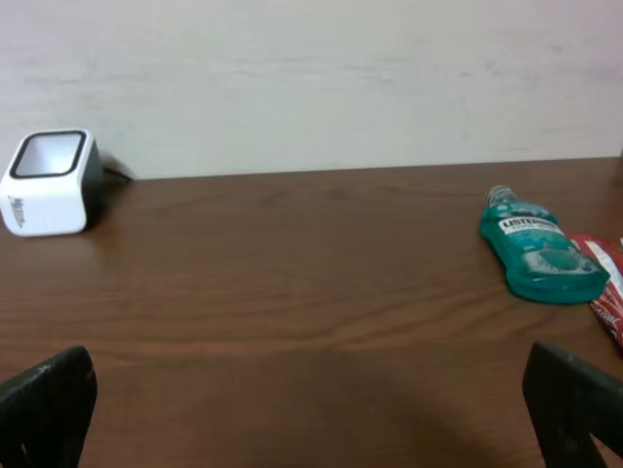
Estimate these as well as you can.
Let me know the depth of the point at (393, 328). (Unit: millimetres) 325 mm
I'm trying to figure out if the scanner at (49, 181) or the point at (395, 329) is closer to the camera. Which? The point at (395, 329)
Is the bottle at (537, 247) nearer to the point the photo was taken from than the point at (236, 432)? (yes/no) No
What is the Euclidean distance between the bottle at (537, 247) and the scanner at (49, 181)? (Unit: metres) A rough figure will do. 0.47 m
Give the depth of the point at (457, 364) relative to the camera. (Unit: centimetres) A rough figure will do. 29 cm
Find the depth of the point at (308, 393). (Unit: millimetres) 275 mm
